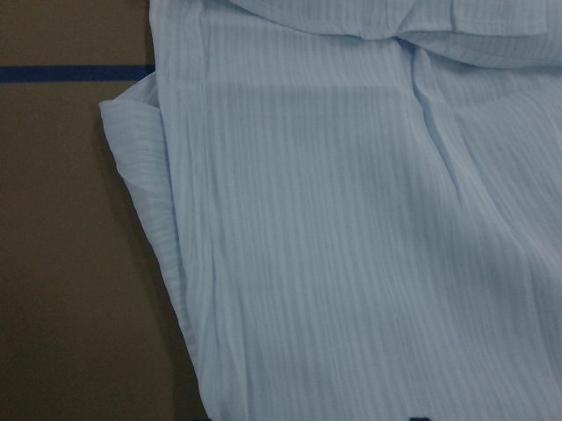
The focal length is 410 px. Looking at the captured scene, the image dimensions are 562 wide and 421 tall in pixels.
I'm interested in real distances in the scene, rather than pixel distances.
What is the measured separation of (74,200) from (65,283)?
4.0 centimetres

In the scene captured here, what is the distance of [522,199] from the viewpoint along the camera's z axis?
23.8cm

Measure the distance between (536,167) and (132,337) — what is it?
0.241 m

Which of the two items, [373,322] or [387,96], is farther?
[387,96]

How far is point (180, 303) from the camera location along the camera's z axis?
18.2 centimetres

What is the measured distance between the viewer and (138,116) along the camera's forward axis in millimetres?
202

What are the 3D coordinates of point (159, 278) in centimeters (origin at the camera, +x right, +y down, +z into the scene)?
(-5.8, 3.1, 19.4)

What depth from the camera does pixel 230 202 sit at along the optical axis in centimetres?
20.4

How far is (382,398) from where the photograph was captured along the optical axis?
190mm

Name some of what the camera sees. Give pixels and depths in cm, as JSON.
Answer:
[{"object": "shirt", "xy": [351, 227], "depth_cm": 21.4}]

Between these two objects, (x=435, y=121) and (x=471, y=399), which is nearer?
(x=471, y=399)

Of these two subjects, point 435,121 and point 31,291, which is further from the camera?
point 435,121

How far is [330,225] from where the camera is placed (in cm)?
21.2

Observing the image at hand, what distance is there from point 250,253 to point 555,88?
0.228m

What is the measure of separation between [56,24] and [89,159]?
0.084 metres

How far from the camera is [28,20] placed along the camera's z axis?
0.729 feet

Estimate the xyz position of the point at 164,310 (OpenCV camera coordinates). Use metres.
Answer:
(-0.054, 0.046, 0.190)

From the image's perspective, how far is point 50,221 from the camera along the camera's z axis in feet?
0.636
